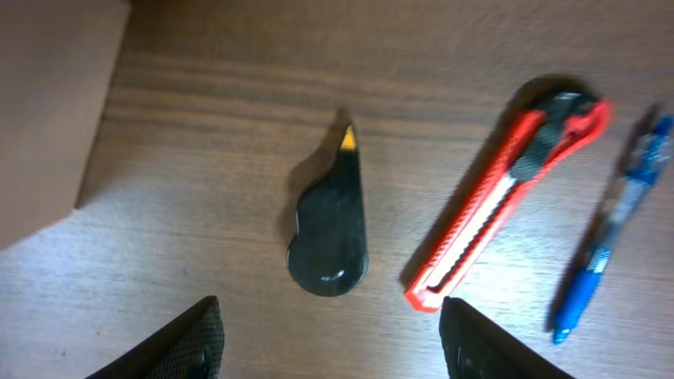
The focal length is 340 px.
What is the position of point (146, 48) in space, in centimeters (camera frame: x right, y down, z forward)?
(-9.6, -7.2, 17.4)

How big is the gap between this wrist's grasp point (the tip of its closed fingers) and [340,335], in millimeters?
150

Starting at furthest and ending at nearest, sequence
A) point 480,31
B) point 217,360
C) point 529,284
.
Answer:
point 529,284
point 480,31
point 217,360

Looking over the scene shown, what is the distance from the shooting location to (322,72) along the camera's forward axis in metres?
0.172

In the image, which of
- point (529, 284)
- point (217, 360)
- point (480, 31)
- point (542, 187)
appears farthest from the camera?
point (529, 284)

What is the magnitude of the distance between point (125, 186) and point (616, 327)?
316mm

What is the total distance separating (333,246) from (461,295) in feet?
0.298

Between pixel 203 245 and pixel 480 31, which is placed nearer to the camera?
pixel 480 31

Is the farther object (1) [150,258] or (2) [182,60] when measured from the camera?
(1) [150,258]

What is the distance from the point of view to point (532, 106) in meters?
0.168

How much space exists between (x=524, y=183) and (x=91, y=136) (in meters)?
0.236

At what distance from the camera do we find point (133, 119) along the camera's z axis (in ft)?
0.614

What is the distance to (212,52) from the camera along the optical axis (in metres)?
0.172

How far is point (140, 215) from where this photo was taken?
208mm

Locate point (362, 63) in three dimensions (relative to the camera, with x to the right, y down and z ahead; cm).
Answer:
(1.4, -6.2, 16.9)

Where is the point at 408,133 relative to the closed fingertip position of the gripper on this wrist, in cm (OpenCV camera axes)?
(3.9, -6.4, 8.5)

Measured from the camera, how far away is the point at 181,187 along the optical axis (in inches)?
7.87

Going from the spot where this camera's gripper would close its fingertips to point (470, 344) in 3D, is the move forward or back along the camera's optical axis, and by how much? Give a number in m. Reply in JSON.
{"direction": "back", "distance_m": 0.019}

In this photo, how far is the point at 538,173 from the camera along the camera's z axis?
0.171 meters

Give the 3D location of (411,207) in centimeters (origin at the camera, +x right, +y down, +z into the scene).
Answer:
(4.4, 1.1, 19.4)

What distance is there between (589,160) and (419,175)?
88 millimetres

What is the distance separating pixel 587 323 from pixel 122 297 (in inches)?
12.05

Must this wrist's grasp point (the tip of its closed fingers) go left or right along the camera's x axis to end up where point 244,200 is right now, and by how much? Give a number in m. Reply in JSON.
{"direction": "left", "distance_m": 0.052}

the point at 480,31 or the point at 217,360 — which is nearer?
the point at 217,360

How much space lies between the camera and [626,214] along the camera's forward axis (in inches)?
7.21

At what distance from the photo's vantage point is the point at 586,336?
218 millimetres

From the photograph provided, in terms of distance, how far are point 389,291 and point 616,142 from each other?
0.484ft
